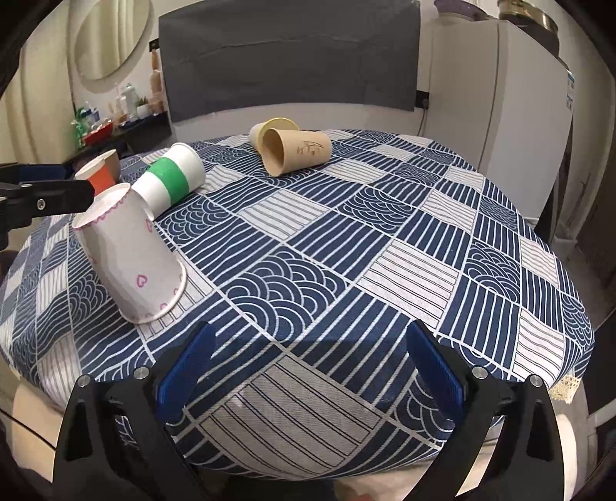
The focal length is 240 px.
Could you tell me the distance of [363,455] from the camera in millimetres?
91

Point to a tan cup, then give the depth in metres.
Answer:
(297, 150), 0.285 metres

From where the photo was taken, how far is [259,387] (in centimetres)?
12.0

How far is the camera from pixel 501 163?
20.26 inches

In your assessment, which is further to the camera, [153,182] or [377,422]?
[153,182]

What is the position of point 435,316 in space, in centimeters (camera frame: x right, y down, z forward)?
(9.6, 4.5, 15.5)

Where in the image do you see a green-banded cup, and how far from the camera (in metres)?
(169, 179), 0.238 metres

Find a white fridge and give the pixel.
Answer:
[501,96]

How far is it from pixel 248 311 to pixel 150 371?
0.10m

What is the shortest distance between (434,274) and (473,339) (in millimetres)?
68

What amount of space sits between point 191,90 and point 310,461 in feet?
4.02

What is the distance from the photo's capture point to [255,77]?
2.543 feet

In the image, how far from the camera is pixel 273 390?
11.9 centimetres

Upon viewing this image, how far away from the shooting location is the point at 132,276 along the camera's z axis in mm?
129

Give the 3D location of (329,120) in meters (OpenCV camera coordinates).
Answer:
(0.100, -0.605, 0.924)

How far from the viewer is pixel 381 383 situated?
12.0cm

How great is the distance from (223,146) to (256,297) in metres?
0.41

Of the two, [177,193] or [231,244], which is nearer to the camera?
[231,244]

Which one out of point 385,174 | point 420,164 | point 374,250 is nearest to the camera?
point 374,250

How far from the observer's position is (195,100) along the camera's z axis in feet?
2.69
